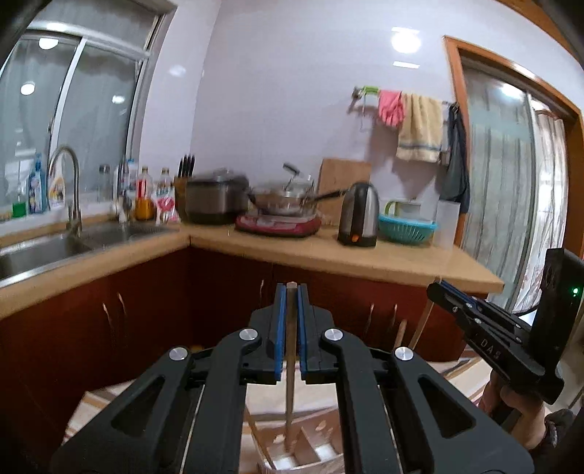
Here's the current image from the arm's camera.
How far back from the lens is the kettle (cm)? Roughly is fine.
The kettle sits about 75 cm away.
If you measured the kettle with a tape, what would you get along its longest side (cm)? Roughly is fine.
It comes to about 22 cm.
distance camera the teal basket
(Unit: cm) Roughly is fine.
Close to 83 cm.
